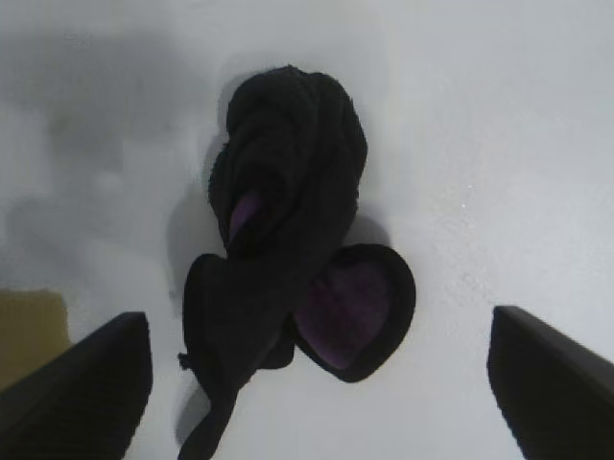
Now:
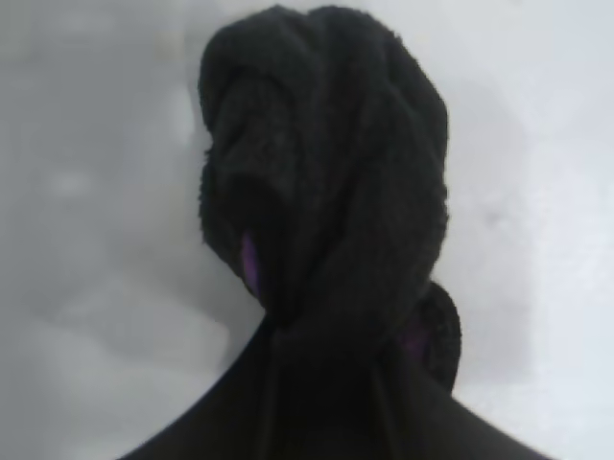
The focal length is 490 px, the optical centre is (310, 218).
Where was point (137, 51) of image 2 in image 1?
[37, 127]
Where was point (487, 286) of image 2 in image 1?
hidden
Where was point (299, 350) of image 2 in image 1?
moved
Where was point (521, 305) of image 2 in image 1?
hidden
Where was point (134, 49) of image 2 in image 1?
[35, 126]
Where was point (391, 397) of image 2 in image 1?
on the gripper
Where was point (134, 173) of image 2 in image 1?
[40, 204]
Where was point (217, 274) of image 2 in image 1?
[97, 268]
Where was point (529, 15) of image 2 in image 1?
hidden
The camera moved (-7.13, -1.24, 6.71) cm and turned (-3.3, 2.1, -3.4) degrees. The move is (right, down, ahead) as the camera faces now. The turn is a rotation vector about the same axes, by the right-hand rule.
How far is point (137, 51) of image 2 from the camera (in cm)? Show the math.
Same point in image 1: (37, 127)
Lens distortion: small
Without the rotation = (37, 127) rotated by (3.3, -2.1, 3.4) degrees = (16, 78)
Disparity in x = 16 - 137 = -121 px
Pixels from centre = 16 - 310 = -294 px
Depth = (focal length · move right - pixels from centre · move ahead) / disparity = (490 · (-7.13) - (-294) · 6.71) / (-121) = (-3493.7 - (-1972.74)) / (-121) = -1520.96 / (-121) = 12.6 cm
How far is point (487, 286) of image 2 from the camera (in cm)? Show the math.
Same point in image 1: hidden, so can't triangulate
Depth by eye ≈ 13.7 cm
